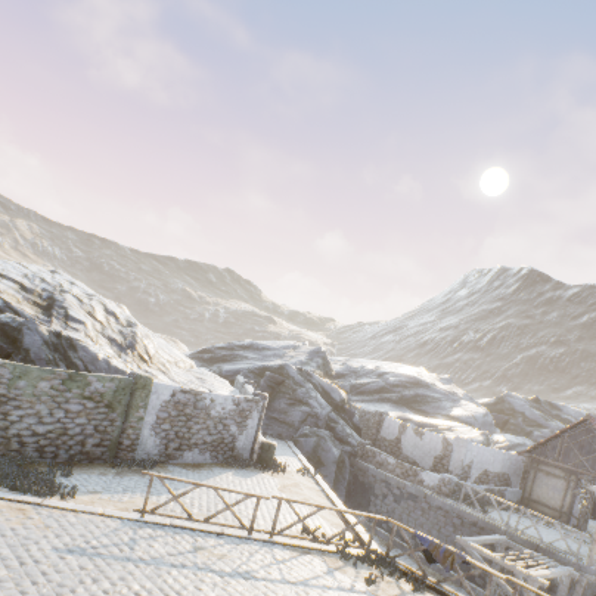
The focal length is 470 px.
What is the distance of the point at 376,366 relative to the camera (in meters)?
44.4

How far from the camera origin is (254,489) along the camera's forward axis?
1671 centimetres

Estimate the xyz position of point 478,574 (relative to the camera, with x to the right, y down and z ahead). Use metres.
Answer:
(8.26, 12.67, 19.66)

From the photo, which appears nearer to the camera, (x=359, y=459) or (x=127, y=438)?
(x=127, y=438)

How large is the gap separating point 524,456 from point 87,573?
2385 centimetres

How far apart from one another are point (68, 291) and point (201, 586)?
65.6ft

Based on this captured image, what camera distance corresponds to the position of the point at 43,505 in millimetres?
11137

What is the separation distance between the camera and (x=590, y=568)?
16686 mm

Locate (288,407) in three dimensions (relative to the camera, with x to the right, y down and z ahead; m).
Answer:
(-0.58, 7.25, 29.48)

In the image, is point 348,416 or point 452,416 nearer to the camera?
point 348,416

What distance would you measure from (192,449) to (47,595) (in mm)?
10579

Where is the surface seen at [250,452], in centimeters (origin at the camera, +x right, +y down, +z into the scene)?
(-212, 701, 2027)

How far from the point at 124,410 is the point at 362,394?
1002 inches

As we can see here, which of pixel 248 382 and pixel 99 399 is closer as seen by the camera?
pixel 99 399

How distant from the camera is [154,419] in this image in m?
16.9

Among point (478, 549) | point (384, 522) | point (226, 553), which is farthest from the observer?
point (384, 522)

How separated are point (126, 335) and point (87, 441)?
34.2ft

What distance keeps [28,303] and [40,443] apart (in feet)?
32.5

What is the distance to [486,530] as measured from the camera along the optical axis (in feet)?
67.0

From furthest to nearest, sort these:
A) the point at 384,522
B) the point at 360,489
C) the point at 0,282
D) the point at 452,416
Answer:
the point at 452,416 > the point at 360,489 > the point at 384,522 > the point at 0,282

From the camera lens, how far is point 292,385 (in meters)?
30.5

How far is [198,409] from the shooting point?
59.9 feet

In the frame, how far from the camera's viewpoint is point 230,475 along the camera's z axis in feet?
58.2
